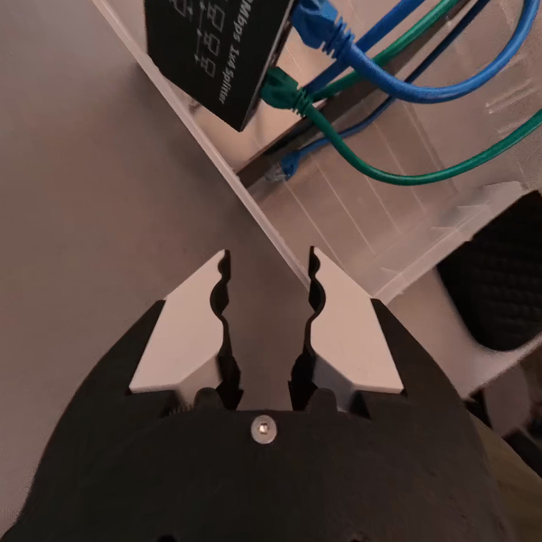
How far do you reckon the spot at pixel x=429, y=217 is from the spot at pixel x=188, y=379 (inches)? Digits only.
10.7

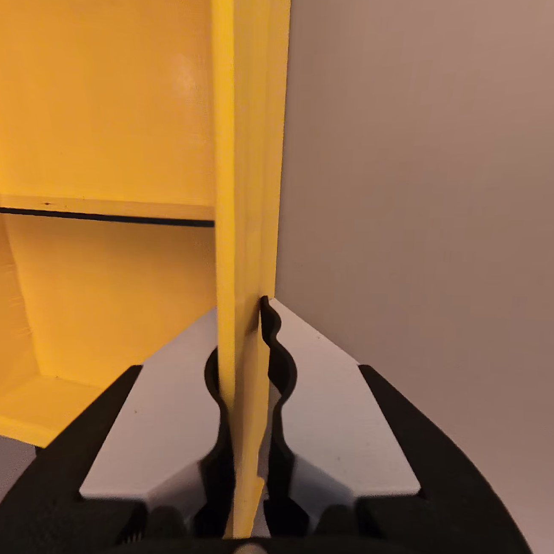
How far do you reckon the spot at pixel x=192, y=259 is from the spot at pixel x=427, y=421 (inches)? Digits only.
5.7

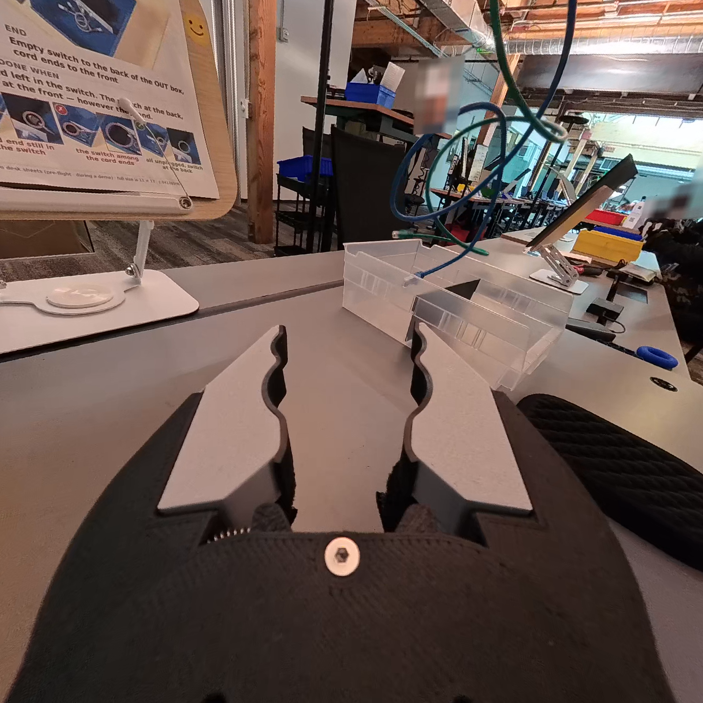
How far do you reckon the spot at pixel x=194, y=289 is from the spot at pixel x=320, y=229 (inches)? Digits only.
92.5

